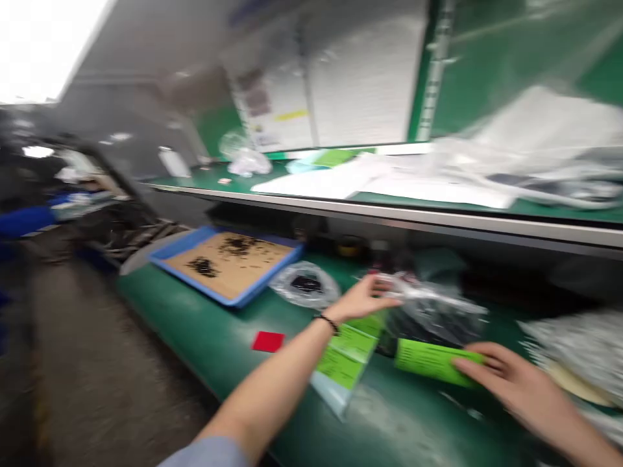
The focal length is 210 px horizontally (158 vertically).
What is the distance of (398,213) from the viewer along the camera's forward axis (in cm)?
28.0

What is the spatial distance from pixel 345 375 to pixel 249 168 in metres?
0.66

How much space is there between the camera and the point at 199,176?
0.81 metres

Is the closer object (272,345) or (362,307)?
(362,307)

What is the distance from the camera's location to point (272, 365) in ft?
0.94

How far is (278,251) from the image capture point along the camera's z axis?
80.1 centimetres

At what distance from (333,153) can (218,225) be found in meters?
0.66

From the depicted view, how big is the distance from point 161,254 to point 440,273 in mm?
993

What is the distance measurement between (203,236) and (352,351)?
83.8 cm

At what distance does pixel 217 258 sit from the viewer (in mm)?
790

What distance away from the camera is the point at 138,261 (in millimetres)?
1136

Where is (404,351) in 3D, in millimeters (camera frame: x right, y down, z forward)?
(134, 229, 318)

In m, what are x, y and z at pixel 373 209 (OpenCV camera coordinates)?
(0.081, -0.043, 0.289)

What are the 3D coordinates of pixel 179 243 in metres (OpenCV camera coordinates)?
(-0.600, 0.057, 0.877)

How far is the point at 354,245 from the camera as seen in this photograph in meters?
0.75

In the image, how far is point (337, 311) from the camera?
37.3 centimetres

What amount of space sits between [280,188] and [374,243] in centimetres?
44.0

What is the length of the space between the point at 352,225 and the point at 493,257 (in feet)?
1.36

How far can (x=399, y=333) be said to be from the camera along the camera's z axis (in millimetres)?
458
